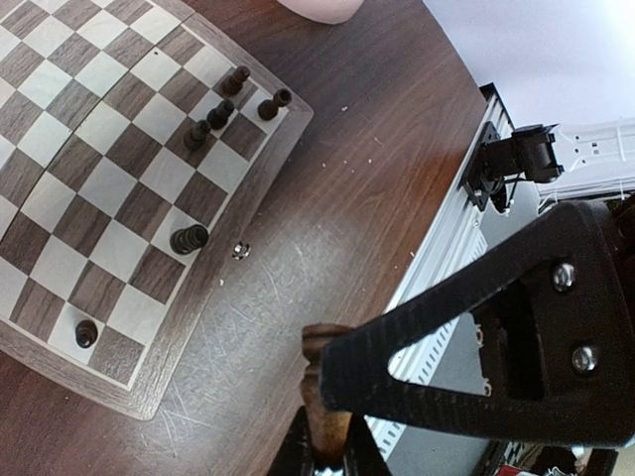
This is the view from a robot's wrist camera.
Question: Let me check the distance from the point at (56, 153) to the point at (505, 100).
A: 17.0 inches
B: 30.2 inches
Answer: B

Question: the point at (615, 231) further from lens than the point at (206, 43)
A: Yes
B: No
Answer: B

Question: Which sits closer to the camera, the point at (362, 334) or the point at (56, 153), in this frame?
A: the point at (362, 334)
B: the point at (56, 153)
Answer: A

